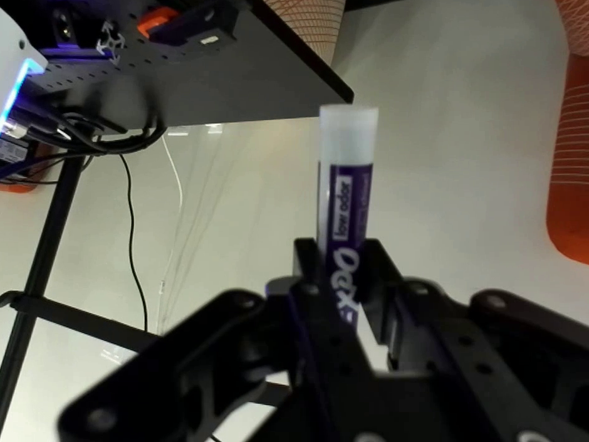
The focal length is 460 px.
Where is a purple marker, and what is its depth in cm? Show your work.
Pixel: (347, 121)
Opposite edges: (318, 213), (366, 217)
Size in pixels = sqrt((366 - 318)^2 + (217 - 213)^2) = 48 px
Physical size: about 1.6 cm
Distance from the camera = focal length * physical size / size in pixels = 460 * 1.6 / 48 = 15.3 cm
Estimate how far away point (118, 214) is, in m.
1.805
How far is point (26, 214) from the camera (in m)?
2.047
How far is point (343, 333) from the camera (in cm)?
9.9
